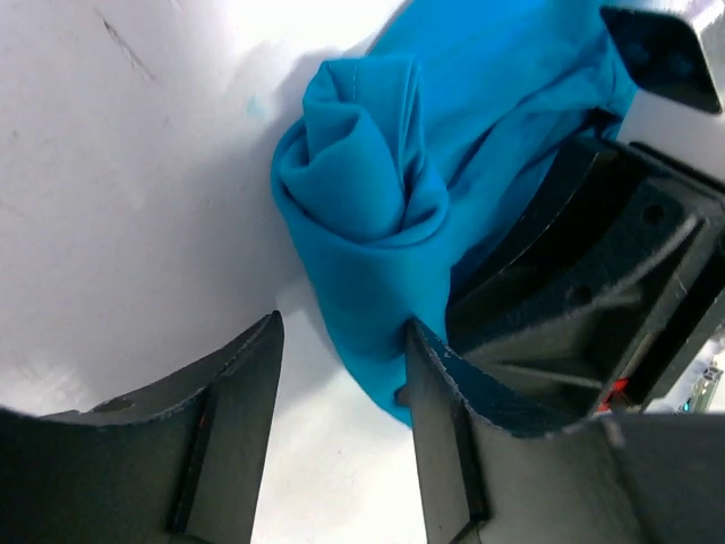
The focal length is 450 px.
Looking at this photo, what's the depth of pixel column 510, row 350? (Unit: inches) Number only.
6.6

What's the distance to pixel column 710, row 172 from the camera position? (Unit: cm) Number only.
14.5

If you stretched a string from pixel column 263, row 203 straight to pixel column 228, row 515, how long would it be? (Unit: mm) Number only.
85

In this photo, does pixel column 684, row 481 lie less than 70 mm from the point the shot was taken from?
yes

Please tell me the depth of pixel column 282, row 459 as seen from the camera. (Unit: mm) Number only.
189

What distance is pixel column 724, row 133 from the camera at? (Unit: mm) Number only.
140

